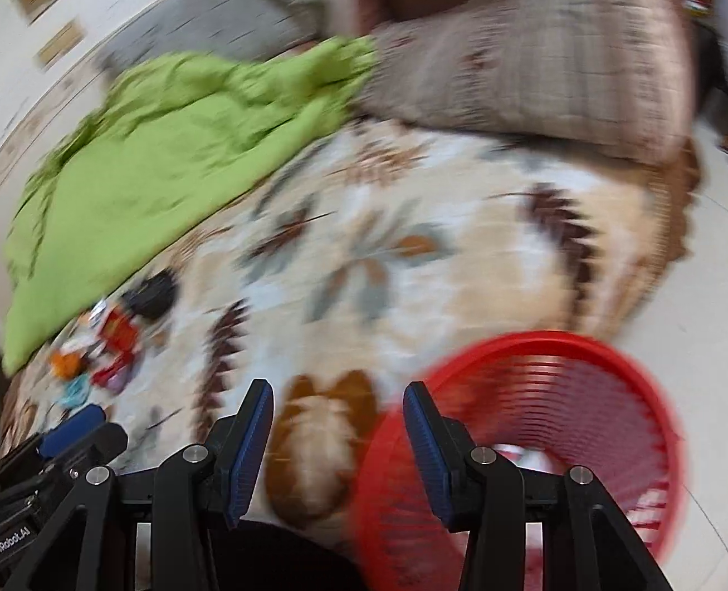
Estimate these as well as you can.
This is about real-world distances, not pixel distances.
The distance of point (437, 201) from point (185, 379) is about 34 cm.
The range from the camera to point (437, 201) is 36 cm.
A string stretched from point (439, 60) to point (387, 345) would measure 48 cm.
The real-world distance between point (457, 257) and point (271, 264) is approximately 23 cm.
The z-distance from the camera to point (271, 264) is 42 cm.
